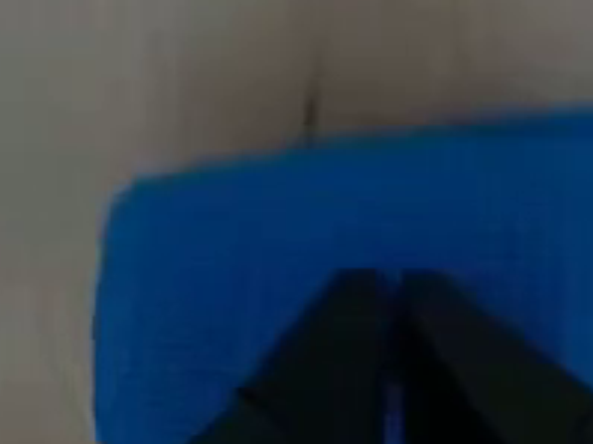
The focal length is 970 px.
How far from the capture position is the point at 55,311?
0.17 metres

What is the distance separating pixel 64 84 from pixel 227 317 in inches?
2.41

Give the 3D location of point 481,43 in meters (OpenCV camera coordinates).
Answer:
(0.027, -0.027, 0.143)

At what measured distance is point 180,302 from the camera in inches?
4.49

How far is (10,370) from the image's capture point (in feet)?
0.56

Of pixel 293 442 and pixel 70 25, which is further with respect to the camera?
pixel 70 25

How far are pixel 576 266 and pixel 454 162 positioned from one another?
0.02 m

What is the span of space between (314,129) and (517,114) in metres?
0.03

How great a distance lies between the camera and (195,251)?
0.12 m

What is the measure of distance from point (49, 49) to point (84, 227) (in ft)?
0.10

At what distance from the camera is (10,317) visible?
0.548 feet

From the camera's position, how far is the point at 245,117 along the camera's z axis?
15.1cm

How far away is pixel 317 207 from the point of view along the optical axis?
4.42 inches

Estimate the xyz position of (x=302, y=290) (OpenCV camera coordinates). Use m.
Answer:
(0.001, 0.007, 0.110)

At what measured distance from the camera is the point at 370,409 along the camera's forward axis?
0.07m
